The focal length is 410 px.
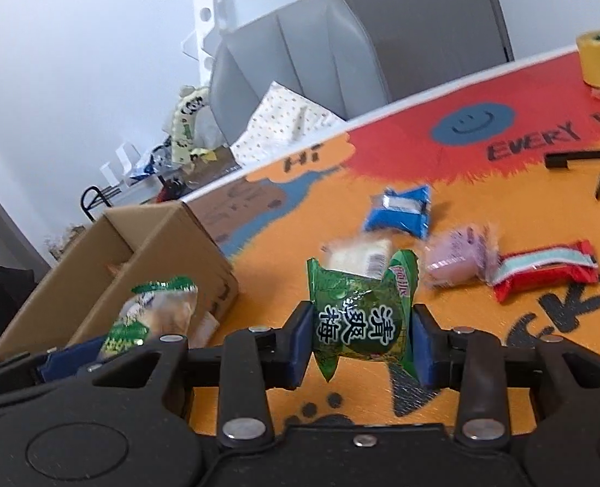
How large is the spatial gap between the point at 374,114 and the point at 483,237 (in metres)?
0.343

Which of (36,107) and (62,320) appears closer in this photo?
(62,320)

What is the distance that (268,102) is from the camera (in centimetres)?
104.9

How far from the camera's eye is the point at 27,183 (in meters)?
2.391

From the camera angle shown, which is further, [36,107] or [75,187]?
[75,187]

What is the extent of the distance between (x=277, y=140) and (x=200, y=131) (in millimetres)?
849

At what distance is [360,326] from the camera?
130 mm

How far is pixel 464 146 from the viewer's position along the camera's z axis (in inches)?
14.99

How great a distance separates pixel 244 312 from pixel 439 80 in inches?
74.44

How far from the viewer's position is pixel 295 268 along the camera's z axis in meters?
0.364

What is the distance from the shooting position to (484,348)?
8.6 cm

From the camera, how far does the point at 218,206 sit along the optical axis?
54.9cm

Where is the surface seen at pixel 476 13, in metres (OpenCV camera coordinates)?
(0.814, -1.107, 1.604)

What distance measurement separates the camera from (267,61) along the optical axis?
1.045m

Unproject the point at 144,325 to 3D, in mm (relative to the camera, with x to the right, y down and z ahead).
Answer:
(-77, 41, 189)

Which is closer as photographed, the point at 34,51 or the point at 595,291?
the point at 595,291

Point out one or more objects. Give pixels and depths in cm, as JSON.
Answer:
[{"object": "green plum-candy packet", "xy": [360, 313], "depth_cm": 13.1}, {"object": "pale packet", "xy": [359, 250], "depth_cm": 29.4}, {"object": "pink packet", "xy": [455, 259], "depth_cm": 24.6}, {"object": "blue packet", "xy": [400, 209], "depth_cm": 31.5}]

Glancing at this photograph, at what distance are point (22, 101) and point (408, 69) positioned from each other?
232.0 cm
